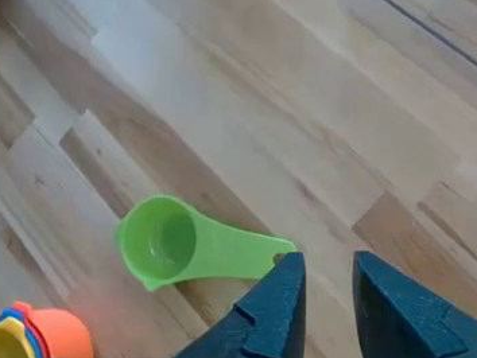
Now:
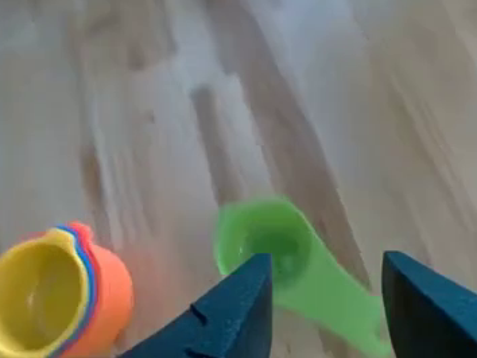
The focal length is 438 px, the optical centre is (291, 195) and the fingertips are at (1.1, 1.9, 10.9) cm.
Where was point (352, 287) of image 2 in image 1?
[251, 237]
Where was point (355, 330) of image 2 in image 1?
[261, 269]
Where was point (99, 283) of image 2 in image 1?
[46, 350]
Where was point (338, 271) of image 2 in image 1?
[235, 231]
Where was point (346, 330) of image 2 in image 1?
[256, 272]
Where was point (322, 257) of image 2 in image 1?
[215, 227]
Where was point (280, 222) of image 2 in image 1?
[169, 212]
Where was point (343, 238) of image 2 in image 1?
[227, 200]
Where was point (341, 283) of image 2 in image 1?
[241, 239]
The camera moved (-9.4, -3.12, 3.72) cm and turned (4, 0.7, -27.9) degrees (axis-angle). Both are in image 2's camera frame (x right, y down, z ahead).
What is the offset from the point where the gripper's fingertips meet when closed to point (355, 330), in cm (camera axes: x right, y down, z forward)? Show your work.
Match in image 1: (261, 269)
Lens distortion: small
Without the rotation = (261, 269) rotated by (-4, -0.7, 27.9) degrees = (216, 275)
Disparity in x = 216 - 355 = -139 px
Pixels from centre = 216 - 291 = -75 px
Depth = (focal length * move right - pixels from centre * move ahead) / disparity = (438 * (-9.4) - (-75) * 3.72) / (-139) = (-4117.2 - (-279)) / (-139) = -3838.2 / (-139) = 27.6 cm
Right of the camera = (x - centre x) * depth / focal length = (355 - 291) * 27.6 / 438 = 4.0 cm
Down from the camera = (y - centre y) * depth / focal length = (330 - 195) * 27.6 / 438 = 8.5 cm
Offset = (right, down, depth) - fingertips = (4.0, 8.5, 27.6) - (1.1, 1.9, 10.9) = (2.9, 6.6, 16.7) cm
Would the fingertips close on that exact spot? no
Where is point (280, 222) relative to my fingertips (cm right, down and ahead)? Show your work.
Match in image 1: (169, 212)
Lens distortion: small
Without the rotation = (169, 212) rotated by (-4, -0.7, 27.9) degrees = (162, 181)
Disparity in x = 162 - 280 = -118 px
Pixels from centre = 162 - 291 = -129 px
Depth = (focal length * move right - pixels from centre * move ahead) / disparity = (438 * (-9.4) - (-129) * 3.72) / (-118) = (-4117.2 - (-479.88)) / (-118) = -3637.32 / (-118) = 30.8 cm
Right of the camera = (x - centre x) * depth / focal length = (280 - 291) * 30.8 / 438 = -0.8 cm
Down from the camera = (y - centre y) * depth / focal length = (222 - 195) * 30.8 / 438 = 1.9 cm
Offset = (right, down, depth) - fingertips = (-0.8, 1.9, 30.8) - (1.1, 1.9, 10.9) = (-1.9, 0.0, 19.9) cm
Would the fingertips close on that exact spot? no
